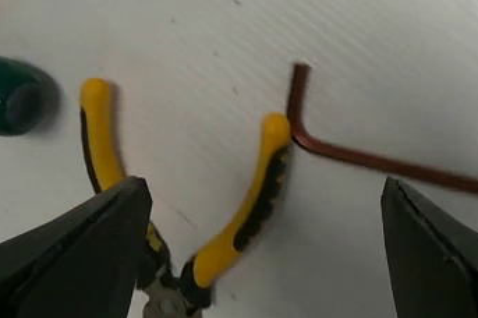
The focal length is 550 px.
Input: If a tool sweeps the green screwdriver at [0, 95] leftward in the camera image, does the green screwdriver at [0, 95] get closer to the thin brown hex key at [446, 179]?
Output: no
Input: Which way would a fan aimed from the thin brown hex key at [446, 179] at the green screwdriver at [0, 95] push the air, right or left as seen by the camera?
Output: left
